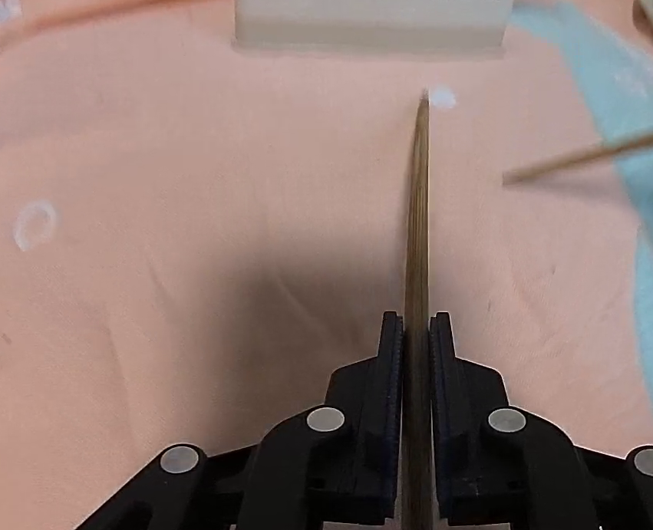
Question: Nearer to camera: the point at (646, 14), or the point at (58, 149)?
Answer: Of the point at (646, 14) and the point at (58, 149), the shallower in depth is the point at (58, 149).

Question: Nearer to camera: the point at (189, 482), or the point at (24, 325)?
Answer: Of the point at (189, 482) and the point at (24, 325), the shallower in depth is the point at (189, 482).

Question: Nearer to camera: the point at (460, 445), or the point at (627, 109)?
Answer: Of the point at (460, 445) and the point at (627, 109), the shallower in depth is the point at (460, 445).

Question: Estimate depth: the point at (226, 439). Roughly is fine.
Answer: From where the picture was taken, the point at (226, 439) is about 15 centimeters away.

